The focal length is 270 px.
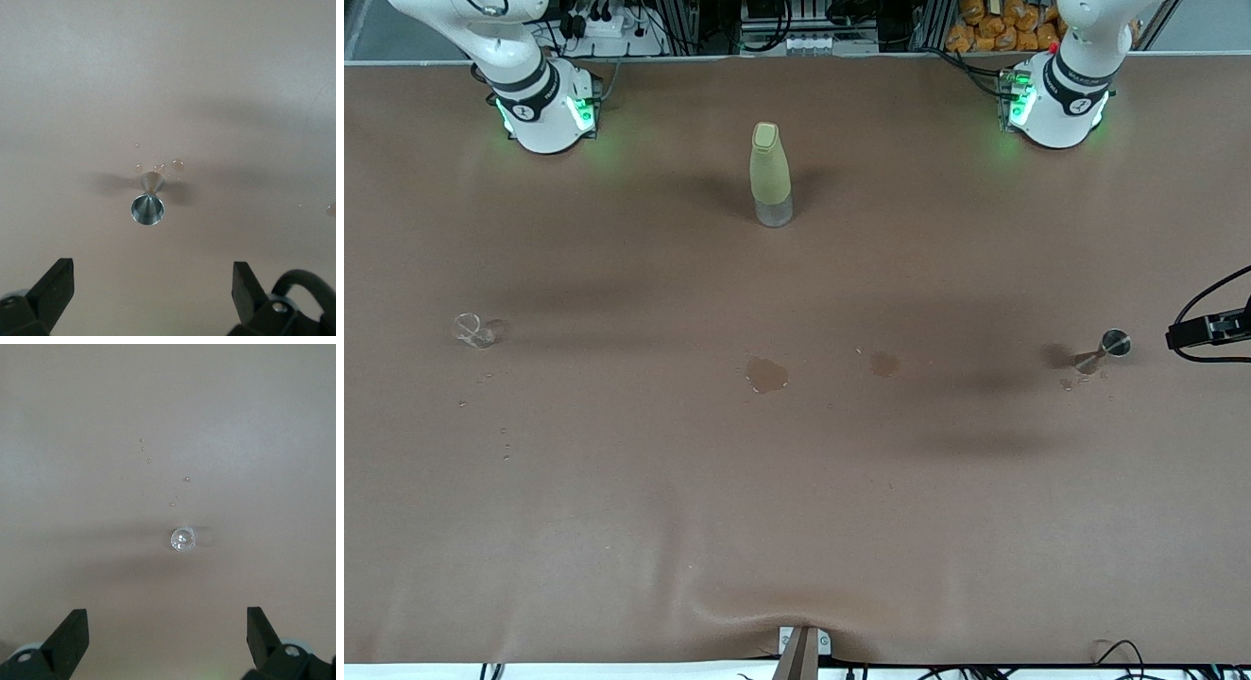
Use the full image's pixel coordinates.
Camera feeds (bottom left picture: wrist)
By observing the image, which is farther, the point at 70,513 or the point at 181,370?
the point at 70,513

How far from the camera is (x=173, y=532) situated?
0.64 m

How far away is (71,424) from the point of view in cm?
63.2

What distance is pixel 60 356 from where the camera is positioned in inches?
24.24

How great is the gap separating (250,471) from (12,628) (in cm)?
70.8

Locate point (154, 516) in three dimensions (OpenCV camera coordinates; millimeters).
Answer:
(-31, 11, 639)

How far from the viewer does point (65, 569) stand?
26.66 inches

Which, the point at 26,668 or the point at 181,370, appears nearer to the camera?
the point at 26,668

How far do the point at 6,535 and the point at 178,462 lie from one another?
455 millimetres

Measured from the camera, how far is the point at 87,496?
0.65 metres

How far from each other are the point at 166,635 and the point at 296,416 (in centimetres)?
59.8

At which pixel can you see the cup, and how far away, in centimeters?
(183,539), 63.8 centimeters

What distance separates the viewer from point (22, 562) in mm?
686

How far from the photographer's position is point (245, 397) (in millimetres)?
585

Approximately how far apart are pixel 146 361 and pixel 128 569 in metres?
0.48

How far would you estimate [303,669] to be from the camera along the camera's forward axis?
0.308 ft

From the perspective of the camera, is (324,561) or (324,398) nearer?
(324,398)

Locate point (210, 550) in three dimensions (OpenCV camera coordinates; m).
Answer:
(0.100, 0.092, 0.635)
